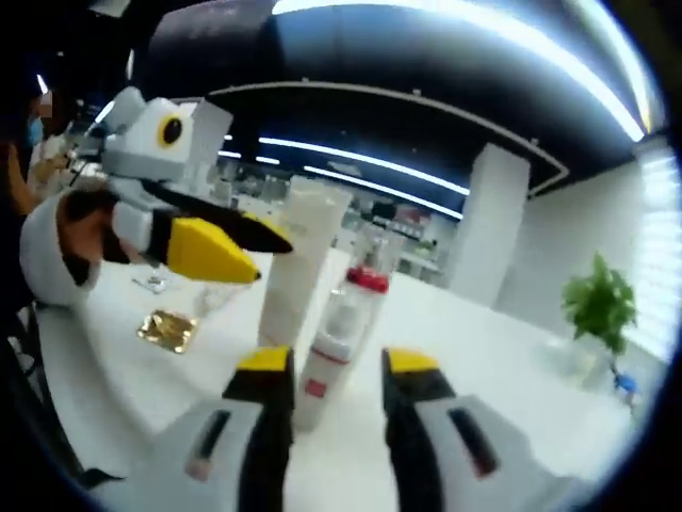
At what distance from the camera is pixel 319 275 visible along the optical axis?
0.190 m

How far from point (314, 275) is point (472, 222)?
271.2cm

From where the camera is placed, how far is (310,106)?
3.256 meters

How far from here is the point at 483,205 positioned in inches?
89.32

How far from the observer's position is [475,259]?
2.320 meters

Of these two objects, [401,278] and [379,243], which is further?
[401,278]

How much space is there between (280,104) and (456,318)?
4369 millimetres

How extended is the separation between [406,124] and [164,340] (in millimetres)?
3583

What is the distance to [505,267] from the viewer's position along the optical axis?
217.4 centimetres

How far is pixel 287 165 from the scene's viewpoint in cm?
493.4

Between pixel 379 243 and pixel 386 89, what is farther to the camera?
pixel 386 89

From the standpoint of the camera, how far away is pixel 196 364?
0.524 ft

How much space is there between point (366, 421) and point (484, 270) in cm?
273.0

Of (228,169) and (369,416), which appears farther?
(228,169)

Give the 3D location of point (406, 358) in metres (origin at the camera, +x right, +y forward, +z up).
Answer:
(0.032, 0.093, -0.050)

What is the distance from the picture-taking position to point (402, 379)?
0.251 ft

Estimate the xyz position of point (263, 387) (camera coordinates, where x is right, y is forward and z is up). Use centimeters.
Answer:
(-2.7, 6.8, -4.9)

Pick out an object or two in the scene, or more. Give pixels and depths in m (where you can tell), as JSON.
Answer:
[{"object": "tube", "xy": [298, 267], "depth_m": 0.188}, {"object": "gold foil packet", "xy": [165, 329], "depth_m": 0.177}, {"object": "plant", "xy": [602, 304]}, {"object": "red-banded bottle", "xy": [343, 320], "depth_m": 0.124}]
